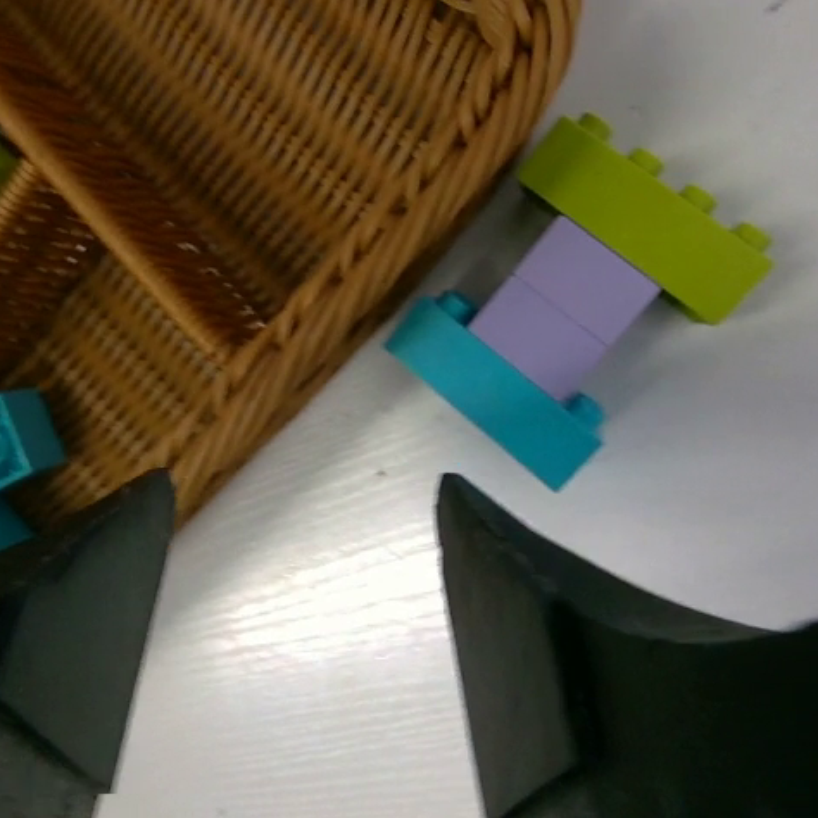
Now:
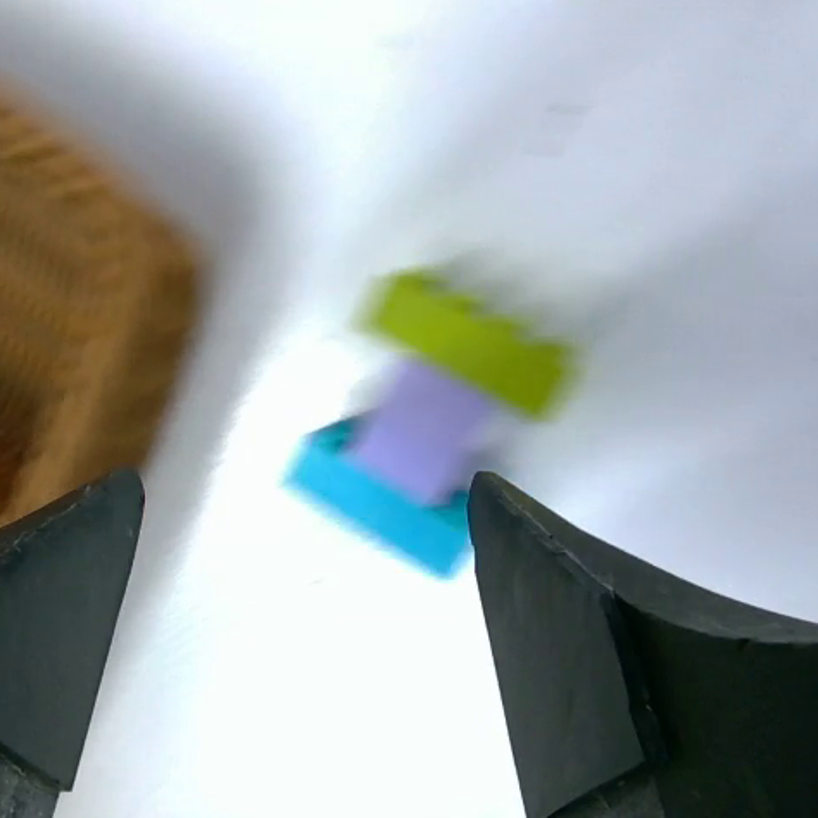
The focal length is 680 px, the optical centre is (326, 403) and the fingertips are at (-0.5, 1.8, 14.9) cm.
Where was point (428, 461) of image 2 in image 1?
[555, 348]
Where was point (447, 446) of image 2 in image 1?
[584, 334]
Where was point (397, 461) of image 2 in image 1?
[520, 344]
